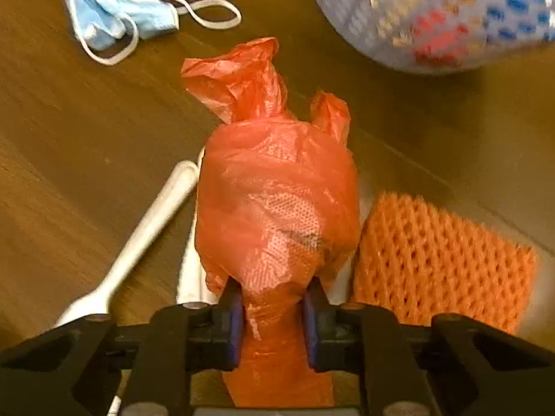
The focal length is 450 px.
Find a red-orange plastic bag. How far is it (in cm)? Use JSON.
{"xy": [276, 223], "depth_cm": 14.4}
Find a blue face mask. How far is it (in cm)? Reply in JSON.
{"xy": [103, 13], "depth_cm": 28.1}
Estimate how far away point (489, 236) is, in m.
0.221
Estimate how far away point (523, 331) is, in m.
0.215
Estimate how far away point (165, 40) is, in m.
0.307
